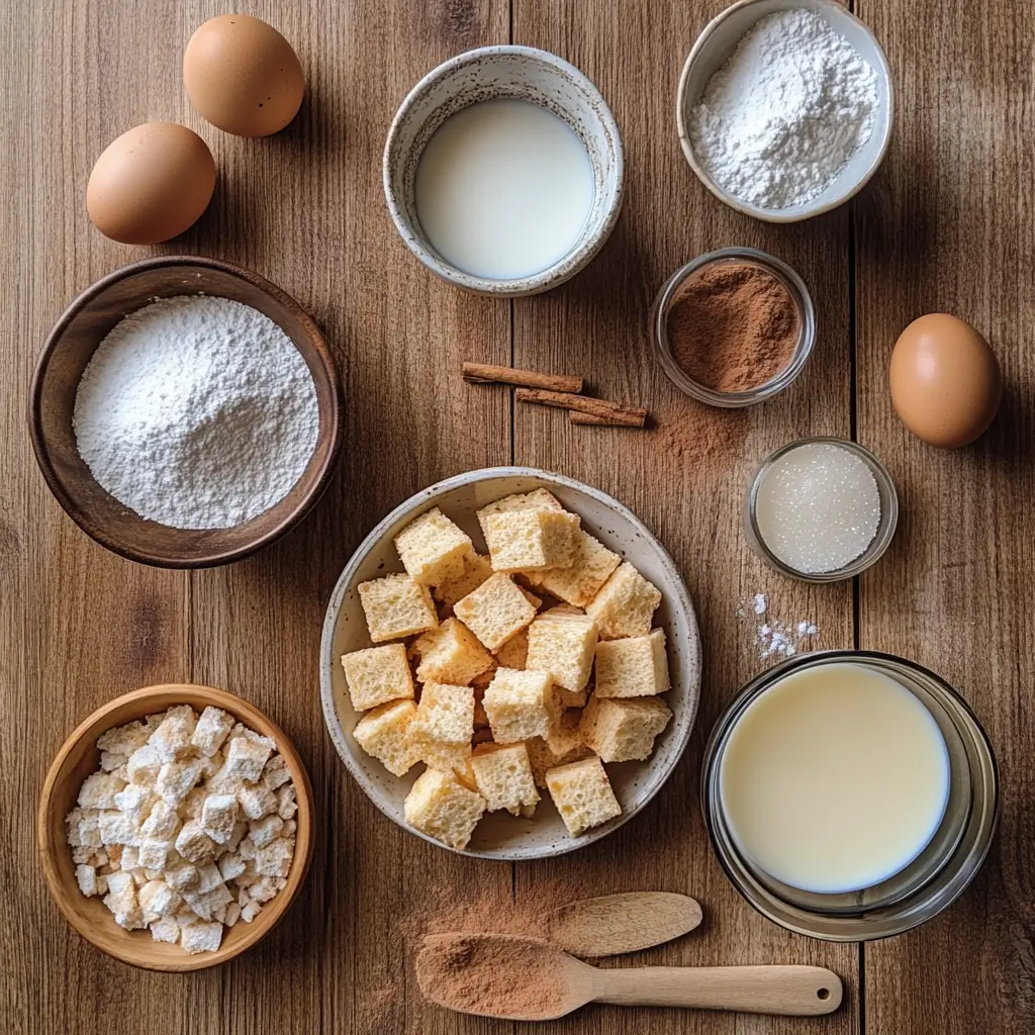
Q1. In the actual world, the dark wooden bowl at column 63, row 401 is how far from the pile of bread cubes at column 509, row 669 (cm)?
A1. 22.1 cm

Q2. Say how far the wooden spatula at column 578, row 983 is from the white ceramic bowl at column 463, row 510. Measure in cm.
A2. 21.7 cm

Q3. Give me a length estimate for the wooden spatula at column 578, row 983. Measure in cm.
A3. 18.8 cm

